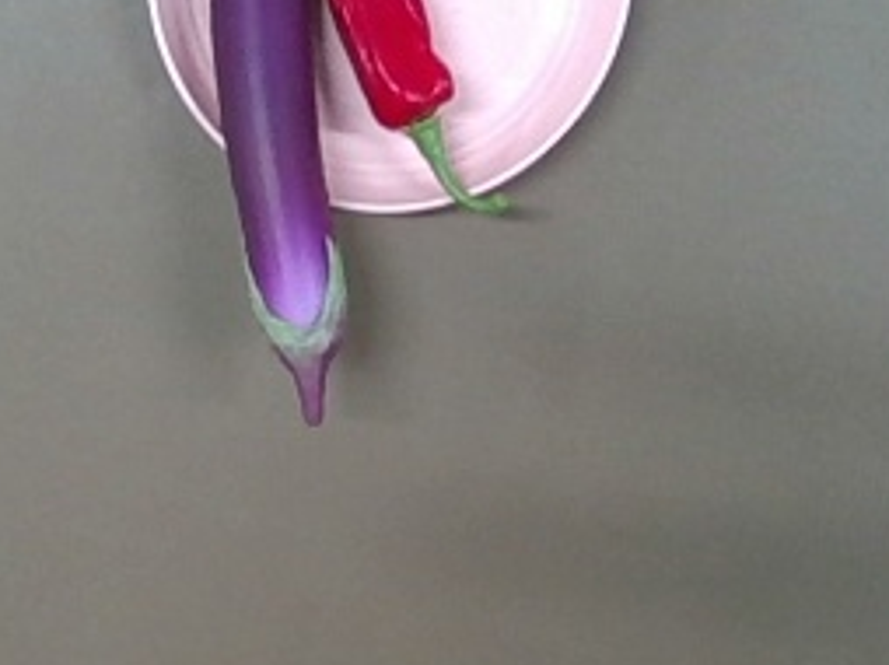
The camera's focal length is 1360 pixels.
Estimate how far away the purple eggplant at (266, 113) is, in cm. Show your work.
Real size ≈ 3.7 cm
Edge pixels: (222, 115), (317, 111)
Apparent size = √((317 - 222)² + (115 - 111)²) = 95 px
Distance from the camera = focal length × real size / apparent size = 1360 × 3.7 / 95 = 53.0 cm
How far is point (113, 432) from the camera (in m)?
0.62
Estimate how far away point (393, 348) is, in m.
0.60
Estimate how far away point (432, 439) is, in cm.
60.9
